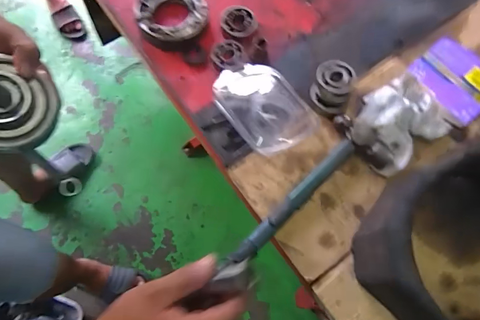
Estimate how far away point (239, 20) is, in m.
0.57
